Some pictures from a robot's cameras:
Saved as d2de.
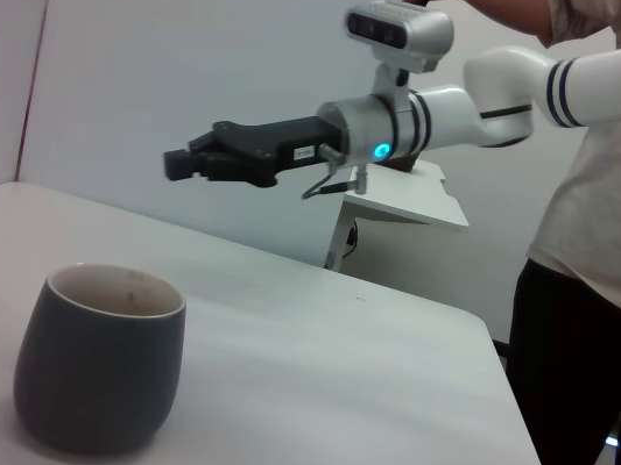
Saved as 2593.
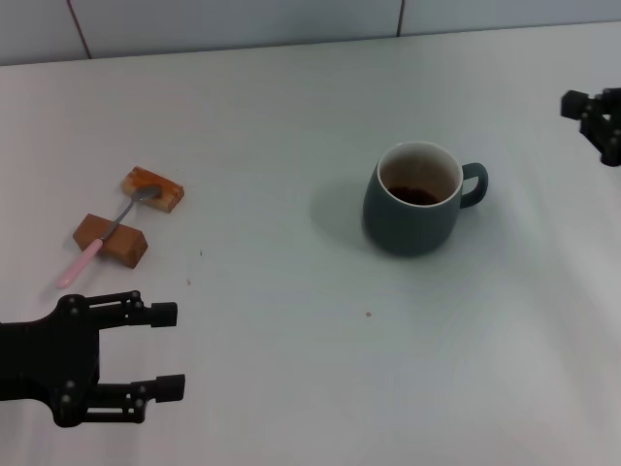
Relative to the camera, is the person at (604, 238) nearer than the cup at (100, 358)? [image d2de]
No.
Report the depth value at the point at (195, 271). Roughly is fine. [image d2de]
73 centimeters.
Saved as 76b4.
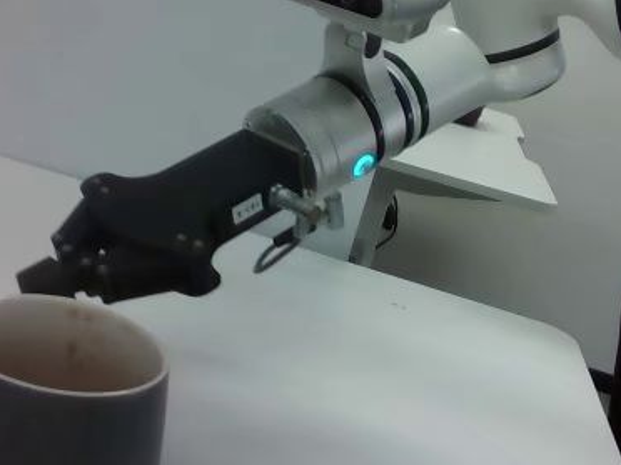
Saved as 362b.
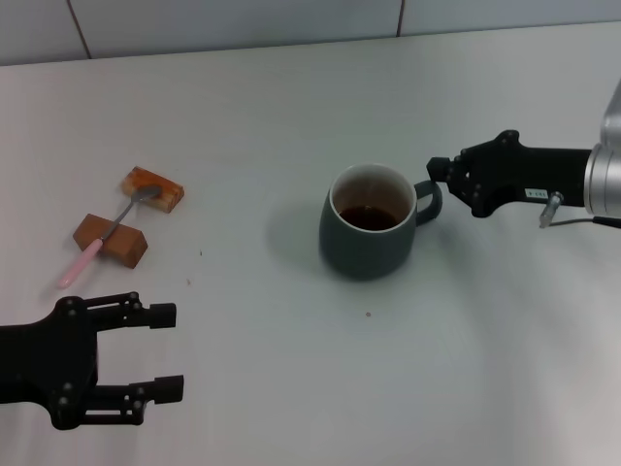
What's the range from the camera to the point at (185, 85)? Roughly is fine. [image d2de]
83 centimeters.
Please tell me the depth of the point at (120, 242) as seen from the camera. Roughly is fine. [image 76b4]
45 centimeters.
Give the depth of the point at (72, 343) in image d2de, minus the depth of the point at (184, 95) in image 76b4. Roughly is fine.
-47 centimeters.
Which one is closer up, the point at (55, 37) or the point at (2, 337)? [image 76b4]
The point at (2, 337).
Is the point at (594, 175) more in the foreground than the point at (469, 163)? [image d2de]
Yes.
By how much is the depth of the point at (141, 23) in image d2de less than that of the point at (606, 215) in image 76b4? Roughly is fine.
170 centimeters.
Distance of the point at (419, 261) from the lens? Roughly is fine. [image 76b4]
255 centimeters.
